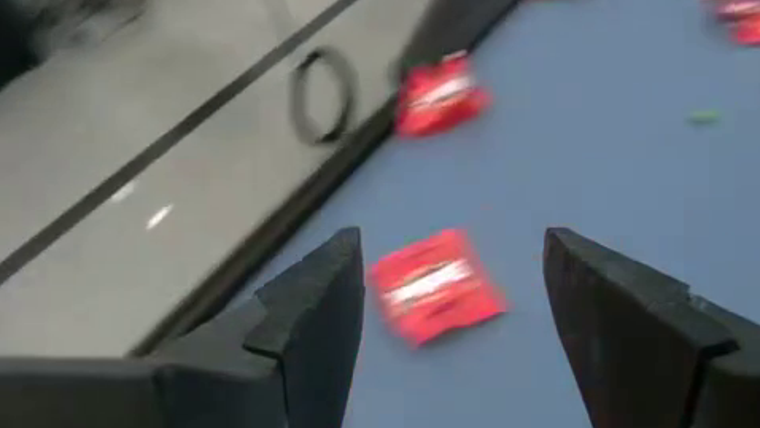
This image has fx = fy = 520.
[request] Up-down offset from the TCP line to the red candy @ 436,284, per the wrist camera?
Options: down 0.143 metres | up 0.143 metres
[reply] down 0.143 metres
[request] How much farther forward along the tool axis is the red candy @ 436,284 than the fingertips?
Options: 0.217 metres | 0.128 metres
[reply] 0.217 metres
